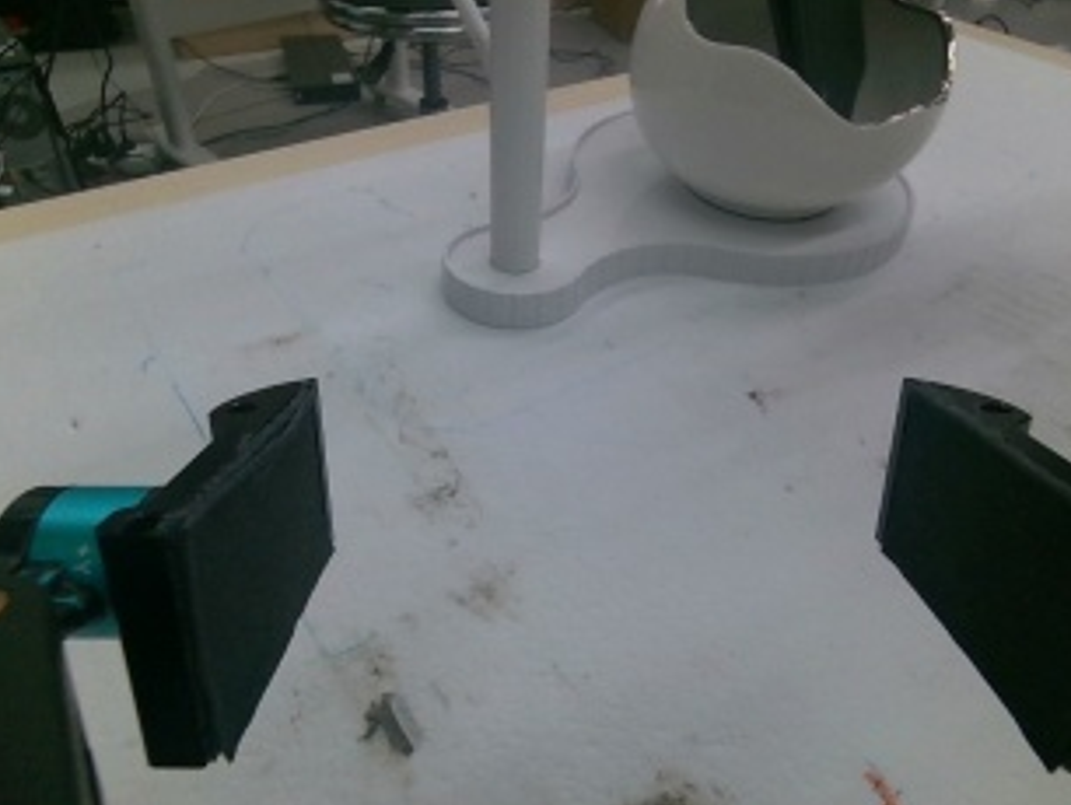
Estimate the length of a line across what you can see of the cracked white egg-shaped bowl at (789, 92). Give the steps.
True size: about 12.1 cm
Edge pixels: (635, 106), (943, 106)
Size in the image = 943 - 635 = 308 px
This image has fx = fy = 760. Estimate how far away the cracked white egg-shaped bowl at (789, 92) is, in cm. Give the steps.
Distance from the camera = focal length * true size / size in the image = 760 * 12.1 / 308 = 29.9 cm
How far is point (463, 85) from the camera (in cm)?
209.8
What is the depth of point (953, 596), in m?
0.09
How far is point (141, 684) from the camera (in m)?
0.07
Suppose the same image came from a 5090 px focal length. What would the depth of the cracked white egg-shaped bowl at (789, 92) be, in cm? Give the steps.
Distance from the camera = focal length * true size / size in the image = 5090 * 12.1 / 308 = 200.0 cm
